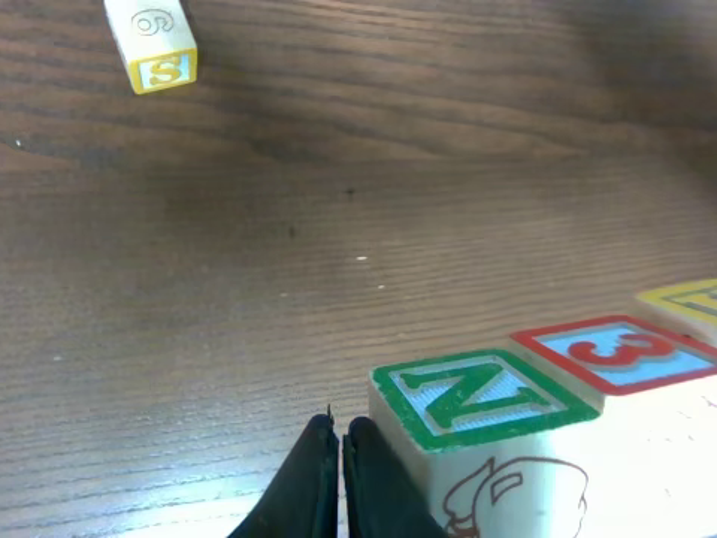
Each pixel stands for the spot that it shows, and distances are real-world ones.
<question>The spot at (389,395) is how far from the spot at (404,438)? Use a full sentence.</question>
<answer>As the crow flies, the spot at (404,438) to the spot at (389,395) is 1.1 cm.</answer>
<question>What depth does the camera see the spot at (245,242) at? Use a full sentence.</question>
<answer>From the viewpoint of this photo, the spot at (245,242) is 23.2 cm away.</answer>
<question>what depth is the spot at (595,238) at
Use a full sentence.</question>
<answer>Along the camera's viewing axis, the spot at (595,238) is 30.3 cm out.</answer>
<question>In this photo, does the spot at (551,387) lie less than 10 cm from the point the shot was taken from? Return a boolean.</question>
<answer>True</answer>
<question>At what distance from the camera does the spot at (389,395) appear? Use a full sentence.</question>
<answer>From the lens, the spot at (389,395) is about 8.5 cm away.</answer>
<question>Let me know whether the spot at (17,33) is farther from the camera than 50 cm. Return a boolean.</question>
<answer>False</answer>
